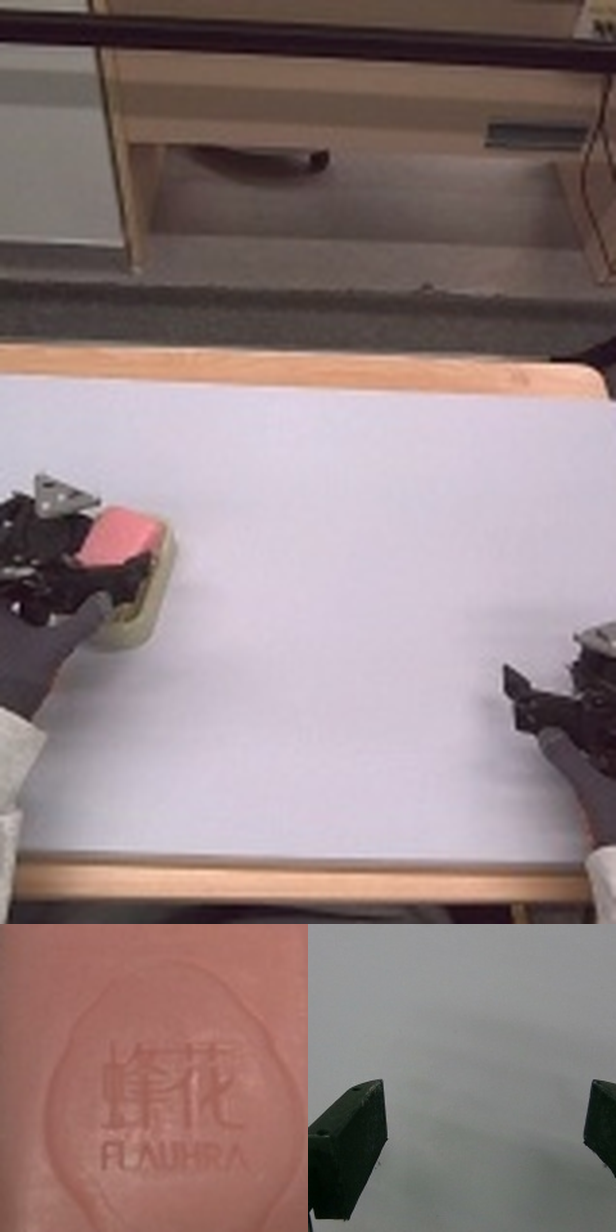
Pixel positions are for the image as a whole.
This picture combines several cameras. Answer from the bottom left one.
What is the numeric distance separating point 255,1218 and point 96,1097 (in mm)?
24

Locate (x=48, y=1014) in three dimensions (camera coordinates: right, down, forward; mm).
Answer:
(-14, -9, 85)

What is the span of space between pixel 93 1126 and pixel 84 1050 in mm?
10

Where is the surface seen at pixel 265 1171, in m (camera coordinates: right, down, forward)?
(0.013, 0.011, 0.080)

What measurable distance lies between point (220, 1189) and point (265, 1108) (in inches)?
0.47

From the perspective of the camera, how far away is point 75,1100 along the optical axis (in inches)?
3.18

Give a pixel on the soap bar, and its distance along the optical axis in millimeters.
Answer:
[179,1153], 79 millimeters

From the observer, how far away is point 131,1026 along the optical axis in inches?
3.34

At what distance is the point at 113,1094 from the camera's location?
8.1 centimetres

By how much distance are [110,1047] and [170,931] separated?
0.019m

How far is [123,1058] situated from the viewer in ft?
0.273

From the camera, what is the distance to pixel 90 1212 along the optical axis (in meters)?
0.076

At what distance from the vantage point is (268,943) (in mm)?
92

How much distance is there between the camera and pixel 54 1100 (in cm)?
8.1

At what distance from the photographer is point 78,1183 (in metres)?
0.077
